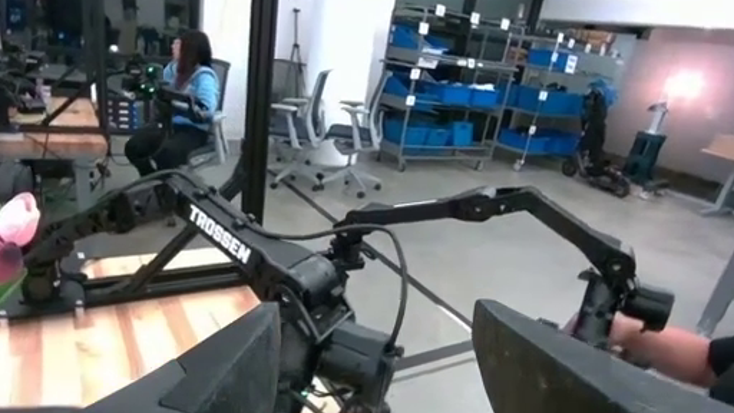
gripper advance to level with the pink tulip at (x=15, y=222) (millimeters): 270
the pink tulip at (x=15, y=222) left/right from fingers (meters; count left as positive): 0.28
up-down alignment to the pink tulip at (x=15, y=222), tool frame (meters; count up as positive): -0.06
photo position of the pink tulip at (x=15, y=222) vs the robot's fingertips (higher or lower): higher
